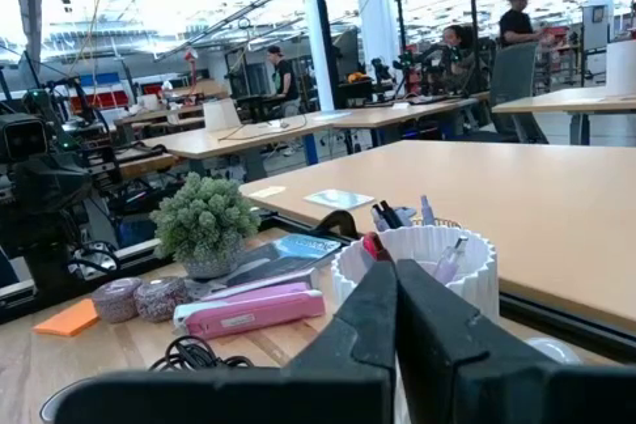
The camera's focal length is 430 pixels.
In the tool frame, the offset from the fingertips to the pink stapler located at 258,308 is 12 cm left, 21 cm down and 31 cm forward.
